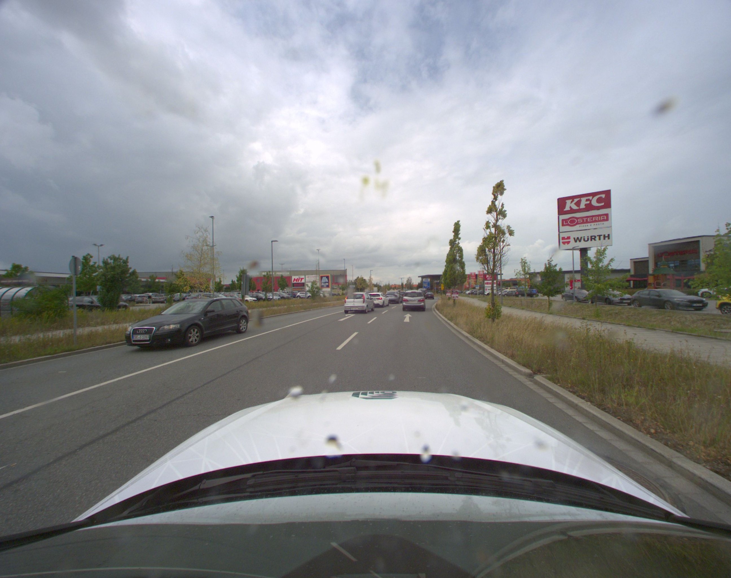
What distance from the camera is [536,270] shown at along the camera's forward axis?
3167cm

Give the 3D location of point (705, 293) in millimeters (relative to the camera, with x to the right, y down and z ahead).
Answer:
(13579, 253, 11088)

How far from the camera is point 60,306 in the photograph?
41.7ft

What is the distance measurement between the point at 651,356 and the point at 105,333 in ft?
51.2

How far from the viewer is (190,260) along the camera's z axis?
22.0 metres

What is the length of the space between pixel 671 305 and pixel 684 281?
9.78 m

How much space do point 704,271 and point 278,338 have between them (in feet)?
55.7

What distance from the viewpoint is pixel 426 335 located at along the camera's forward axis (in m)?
9.30

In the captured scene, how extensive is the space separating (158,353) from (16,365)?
8.84 ft

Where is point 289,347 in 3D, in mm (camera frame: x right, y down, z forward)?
(-2215, 1624, 7439)

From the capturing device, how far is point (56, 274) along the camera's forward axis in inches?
2287

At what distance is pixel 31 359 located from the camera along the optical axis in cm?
661

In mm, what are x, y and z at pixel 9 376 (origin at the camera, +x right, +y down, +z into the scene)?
(-7245, 1761, 5484)

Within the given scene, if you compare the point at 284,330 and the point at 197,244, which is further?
the point at 197,244

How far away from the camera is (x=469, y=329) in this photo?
378 inches

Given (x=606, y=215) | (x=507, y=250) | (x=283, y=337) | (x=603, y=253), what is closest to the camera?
(x=283, y=337)

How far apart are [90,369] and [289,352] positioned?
13.1 feet

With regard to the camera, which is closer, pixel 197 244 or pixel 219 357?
pixel 219 357

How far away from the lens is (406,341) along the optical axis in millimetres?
8304

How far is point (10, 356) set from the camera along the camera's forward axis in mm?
6592

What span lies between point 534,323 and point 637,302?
18657 millimetres

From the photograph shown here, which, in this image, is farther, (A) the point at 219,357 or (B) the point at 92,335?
(B) the point at 92,335

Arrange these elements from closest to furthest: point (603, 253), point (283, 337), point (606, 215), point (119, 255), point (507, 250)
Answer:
point (283, 337), point (507, 250), point (603, 253), point (119, 255), point (606, 215)
